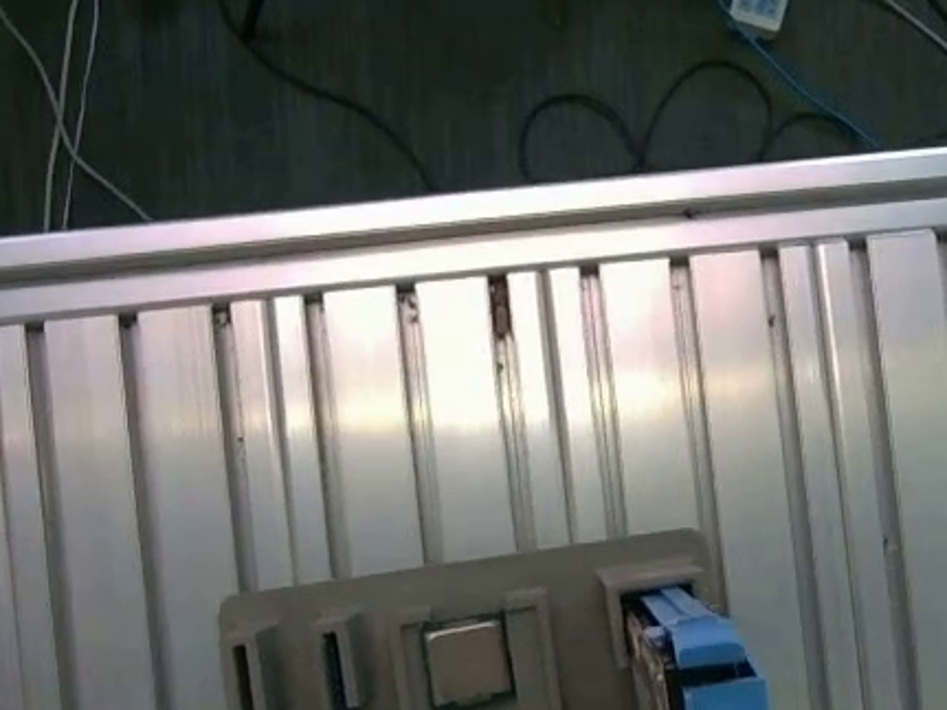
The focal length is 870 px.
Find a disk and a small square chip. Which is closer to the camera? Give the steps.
Disk: pixel (702, 704), depth: about 21.6 cm
Small square chip: pixel (466, 664), depth: about 35.5 cm
Depths: 21.6 < 35.5
Closer: disk
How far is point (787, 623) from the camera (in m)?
0.38
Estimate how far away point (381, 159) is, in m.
1.21
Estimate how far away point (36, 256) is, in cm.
36.7
